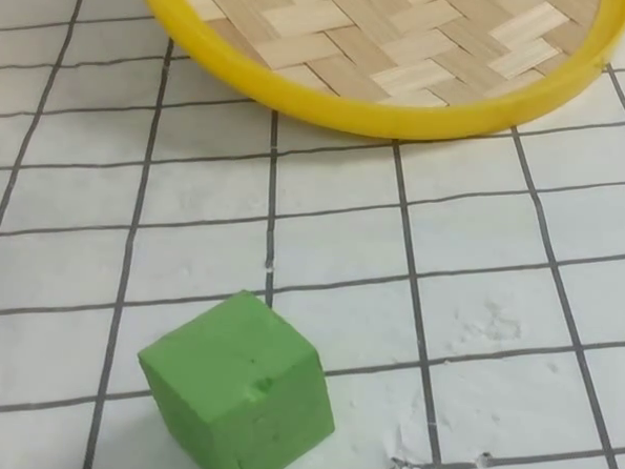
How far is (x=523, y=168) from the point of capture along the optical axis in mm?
356

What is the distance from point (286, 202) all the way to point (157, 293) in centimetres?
6.1

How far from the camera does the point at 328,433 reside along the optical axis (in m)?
0.268

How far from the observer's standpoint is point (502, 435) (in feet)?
0.856

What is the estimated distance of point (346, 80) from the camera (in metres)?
0.400

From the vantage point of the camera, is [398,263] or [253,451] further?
[398,263]

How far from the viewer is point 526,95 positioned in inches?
14.68

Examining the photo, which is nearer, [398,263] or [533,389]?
[533,389]

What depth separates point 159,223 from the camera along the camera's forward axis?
1.168ft

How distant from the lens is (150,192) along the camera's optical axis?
37.1 cm

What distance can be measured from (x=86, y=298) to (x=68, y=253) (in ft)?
0.082

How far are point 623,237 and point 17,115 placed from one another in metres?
0.254

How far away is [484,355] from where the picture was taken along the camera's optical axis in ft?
0.935

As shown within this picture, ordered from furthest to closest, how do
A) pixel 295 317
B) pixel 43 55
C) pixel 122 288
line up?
1. pixel 43 55
2. pixel 122 288
3. pixel 295 317

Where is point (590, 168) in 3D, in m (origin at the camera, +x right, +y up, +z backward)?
(0.104, 0.025, -0.351)

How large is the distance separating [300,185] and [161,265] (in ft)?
0.201

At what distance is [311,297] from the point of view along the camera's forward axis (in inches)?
12.43

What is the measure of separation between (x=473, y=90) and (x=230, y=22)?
0.361 ft

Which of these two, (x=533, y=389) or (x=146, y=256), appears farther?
(x=146, y=256)

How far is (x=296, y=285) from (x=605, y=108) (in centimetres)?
15.4

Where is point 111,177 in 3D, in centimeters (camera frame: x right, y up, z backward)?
(-7.5, 2.1, -38.2)

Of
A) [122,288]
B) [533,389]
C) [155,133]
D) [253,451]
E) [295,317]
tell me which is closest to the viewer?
[253,451]

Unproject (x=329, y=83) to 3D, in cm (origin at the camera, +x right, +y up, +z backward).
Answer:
(0.7, 6.2, -39.9)
